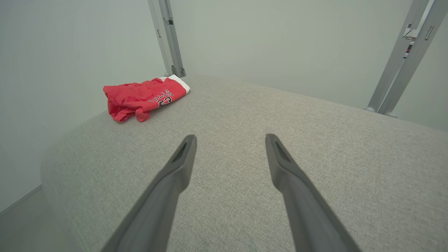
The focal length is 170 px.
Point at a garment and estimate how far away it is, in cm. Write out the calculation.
Position in the image: (134, 98)
Edge pixels: (107, 106), (187, 93)
Span in the image = √((187 − 107)² + (106 − 93)²) = 81 px
Real span ≈ 18.4 cm
Distance = focal length × real span ÷ span in the image = 170 × 18.4 ÷ 81 = 38.6 cm
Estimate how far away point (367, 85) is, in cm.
56.8
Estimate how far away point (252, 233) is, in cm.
18.4
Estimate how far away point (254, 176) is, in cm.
23.5
